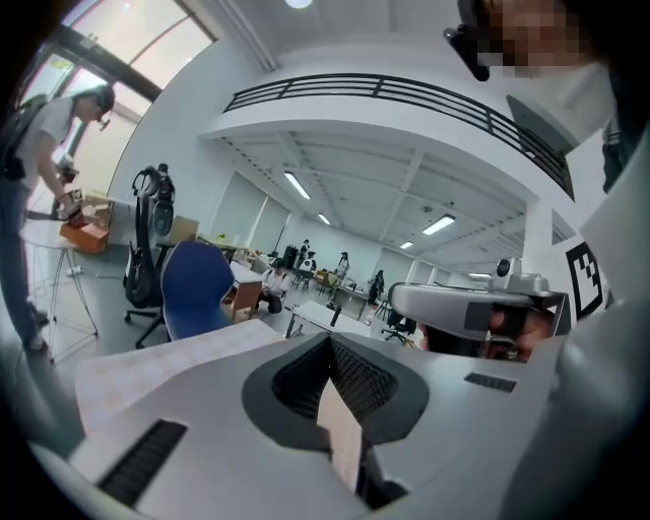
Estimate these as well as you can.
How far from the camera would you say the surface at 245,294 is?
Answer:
150 centimeters
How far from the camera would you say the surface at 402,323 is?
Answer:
303 centimeters
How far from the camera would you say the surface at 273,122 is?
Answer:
146 centimeters
